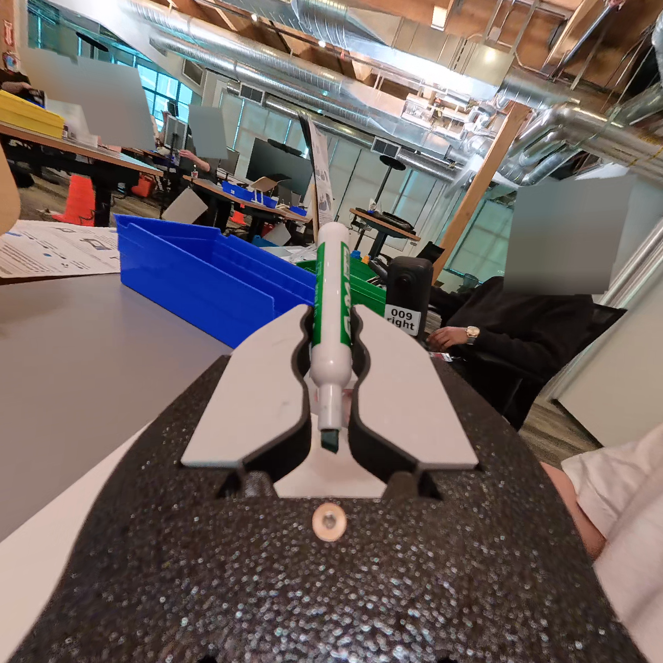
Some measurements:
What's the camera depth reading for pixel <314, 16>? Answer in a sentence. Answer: The camera is 2.86 metres from pixel <314, 16>.
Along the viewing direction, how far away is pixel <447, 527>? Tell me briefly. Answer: Looks like 0.05 metres.
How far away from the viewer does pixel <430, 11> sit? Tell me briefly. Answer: Around 3.11 metres.
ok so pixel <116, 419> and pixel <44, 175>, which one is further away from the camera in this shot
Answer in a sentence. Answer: My answer is pixel <44, 175>.
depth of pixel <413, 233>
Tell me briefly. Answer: Somewhere near 2.78 metres.
